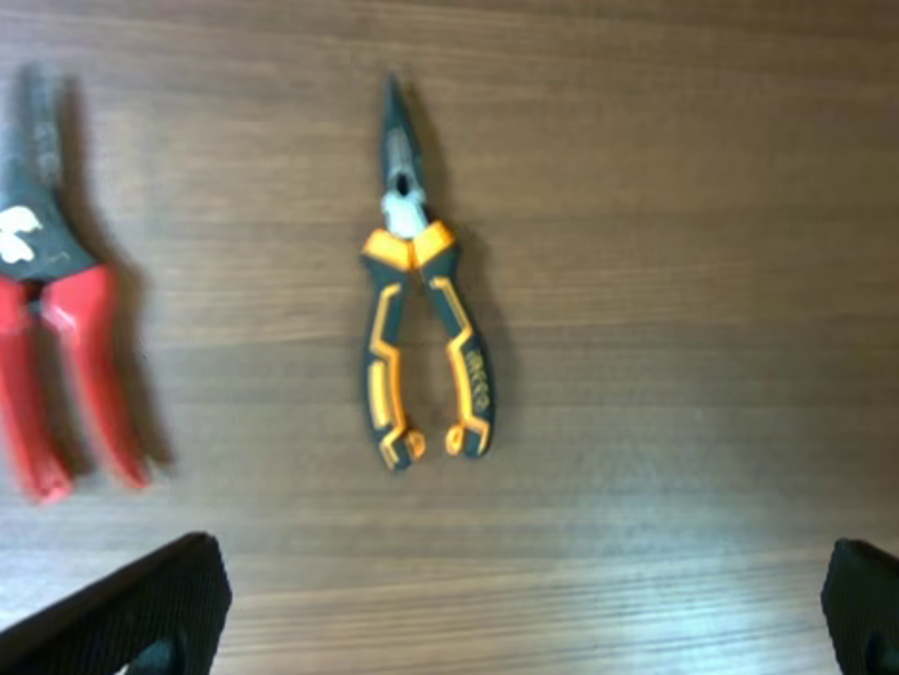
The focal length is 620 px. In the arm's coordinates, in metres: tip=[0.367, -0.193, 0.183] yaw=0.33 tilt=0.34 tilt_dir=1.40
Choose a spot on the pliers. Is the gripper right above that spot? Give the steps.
Pliers: pixel (35, 275)
Going straight down, the gripper lands at: (462, 371)
Error right in the image ≈ -0.169 m
Error up in the image ≈ 0.041 m
Image right, in the arm's axes = (cos(yaw), sin(yaw)) = (cos(0.33), sin(0.33)) = (0.946, 0.324)
Image up, in the arm's axes = (-sin(yaw), cos(yaw)) = (-0.324, 0.946)
Move = error right × image right + error up × image up = -0.169 × (0.946, 0.324) + 0.041 × (-0.324, 0.946) = (-0.173, -0.016) m
New position = tip + move = (0.367, -0.193) + (-0.173, -0.016) = (0.194, -0.209) m
Length of the move = √((-0.173)² + (-0.016)²) = 0.174 m
Lined up (within 0.02 m)? 0.174 ≥ 0.02, so no
